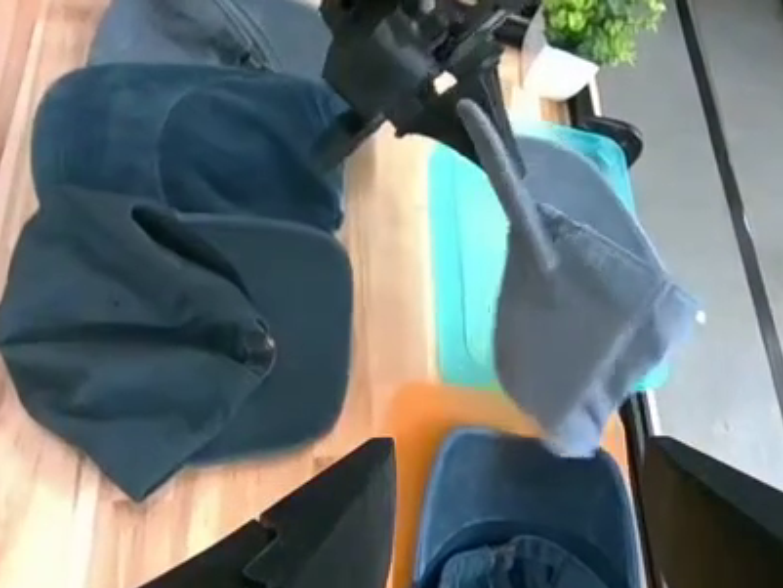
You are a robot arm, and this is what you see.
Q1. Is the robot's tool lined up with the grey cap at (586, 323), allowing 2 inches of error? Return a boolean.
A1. false

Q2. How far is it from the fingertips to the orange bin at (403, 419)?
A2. 38.7 centimetres

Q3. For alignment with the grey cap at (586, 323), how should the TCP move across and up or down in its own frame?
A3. 4.8 centimetres to the right, 4.4 centimetres down

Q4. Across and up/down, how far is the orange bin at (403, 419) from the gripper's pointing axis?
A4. 6.4 centimetres to the left, 16.5 centimetres down

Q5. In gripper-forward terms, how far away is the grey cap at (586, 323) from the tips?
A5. 21.4 centimetres

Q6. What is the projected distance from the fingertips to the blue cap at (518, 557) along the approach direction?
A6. 25.6 centimetres

